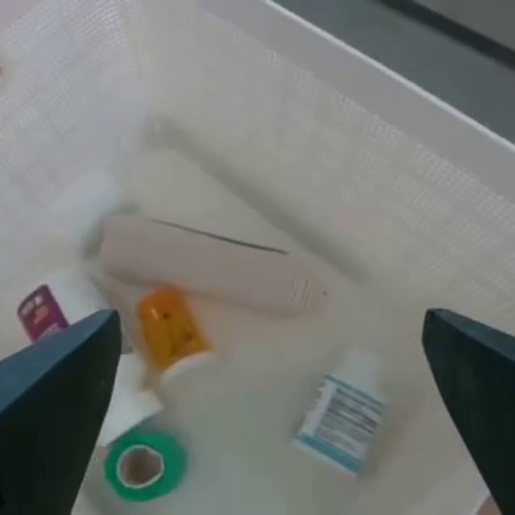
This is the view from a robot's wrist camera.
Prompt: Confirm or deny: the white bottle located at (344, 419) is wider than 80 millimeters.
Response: No.

